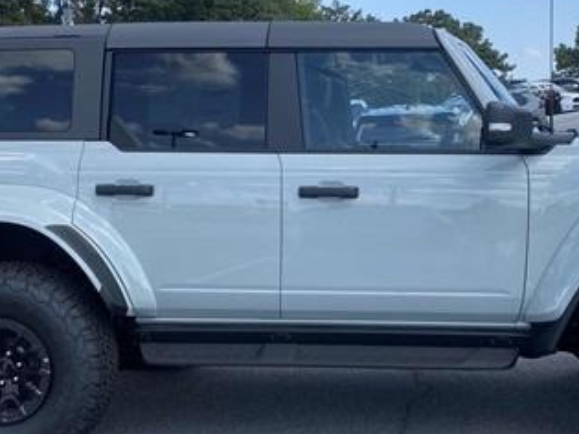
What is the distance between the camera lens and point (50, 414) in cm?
456

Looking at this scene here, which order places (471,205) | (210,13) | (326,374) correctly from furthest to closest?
(210,13), (326,374), (471,205)

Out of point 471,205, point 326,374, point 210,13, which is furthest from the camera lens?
point 210,13

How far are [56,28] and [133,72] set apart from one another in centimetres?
45

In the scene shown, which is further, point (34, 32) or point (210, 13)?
point (210, 13)

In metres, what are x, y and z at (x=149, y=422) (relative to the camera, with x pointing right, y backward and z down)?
(-0.74, -5.35, 1.10)

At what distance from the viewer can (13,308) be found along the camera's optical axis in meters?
4.56

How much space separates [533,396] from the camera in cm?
562

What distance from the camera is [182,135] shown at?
4576 millimetres

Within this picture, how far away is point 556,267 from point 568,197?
1.03 feet

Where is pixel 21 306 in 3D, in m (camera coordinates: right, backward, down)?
(-1.20, -4.55, 0.40)

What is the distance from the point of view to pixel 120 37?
4.71 meters

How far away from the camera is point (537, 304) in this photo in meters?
4.30

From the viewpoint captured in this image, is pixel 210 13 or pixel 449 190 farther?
pixel 210 13

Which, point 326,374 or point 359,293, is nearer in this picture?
point 359,293

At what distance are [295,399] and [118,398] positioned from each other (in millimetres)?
1033

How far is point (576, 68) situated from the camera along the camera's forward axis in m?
64.7

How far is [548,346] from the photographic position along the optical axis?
14.3ft

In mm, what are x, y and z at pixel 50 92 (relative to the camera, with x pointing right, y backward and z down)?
(-1110, -4722, -580)

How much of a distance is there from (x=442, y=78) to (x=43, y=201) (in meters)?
1.89

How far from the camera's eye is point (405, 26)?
4.59 meters

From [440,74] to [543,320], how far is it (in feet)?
3.99

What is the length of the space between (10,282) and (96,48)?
1146 millimetres
